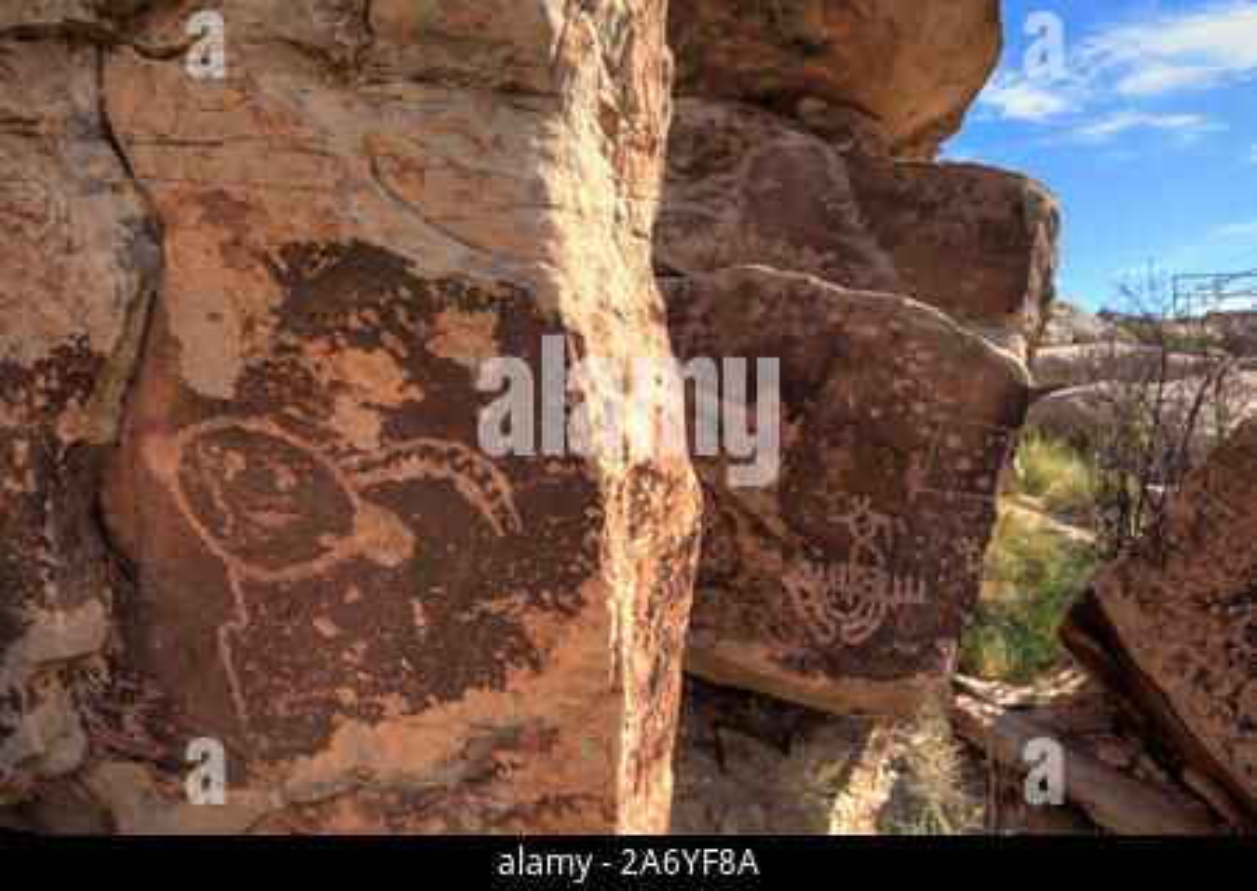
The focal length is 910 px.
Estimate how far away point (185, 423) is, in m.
1.217
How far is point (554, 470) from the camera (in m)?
1.151
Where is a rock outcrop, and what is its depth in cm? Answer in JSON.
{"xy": [858, 392], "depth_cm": 186.2}
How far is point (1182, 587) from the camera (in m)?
1.823
